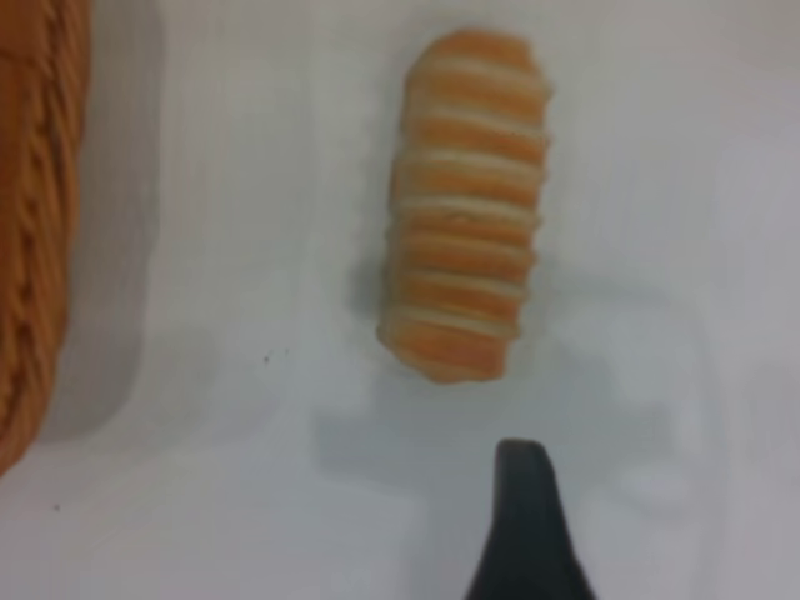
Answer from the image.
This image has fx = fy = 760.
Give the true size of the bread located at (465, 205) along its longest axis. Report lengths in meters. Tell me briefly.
Taking its longest dimension, the bread located at (465, 205) measures about 0.144 meters.

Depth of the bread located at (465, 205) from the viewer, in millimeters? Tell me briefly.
Seen from the camera, the bread located at (465, 205) lies at a depth of 297 millimeters.

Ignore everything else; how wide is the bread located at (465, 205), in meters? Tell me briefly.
The physical width of the bread located at (465, 205) comes out to 0.061 meters.

